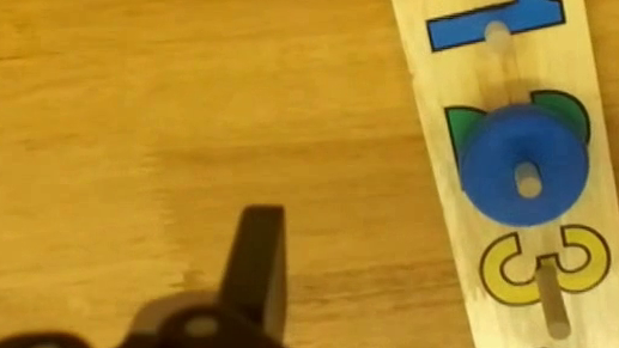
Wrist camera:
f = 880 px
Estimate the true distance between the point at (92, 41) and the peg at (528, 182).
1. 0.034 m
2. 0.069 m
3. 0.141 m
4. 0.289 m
3
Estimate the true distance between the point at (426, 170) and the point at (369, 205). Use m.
0.023 m
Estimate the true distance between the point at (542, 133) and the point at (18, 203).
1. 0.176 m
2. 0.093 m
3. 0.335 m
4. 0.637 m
1
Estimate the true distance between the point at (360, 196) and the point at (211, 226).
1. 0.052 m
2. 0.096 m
1
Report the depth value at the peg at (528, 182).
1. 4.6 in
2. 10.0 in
2
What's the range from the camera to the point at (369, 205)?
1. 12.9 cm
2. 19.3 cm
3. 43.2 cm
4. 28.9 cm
4
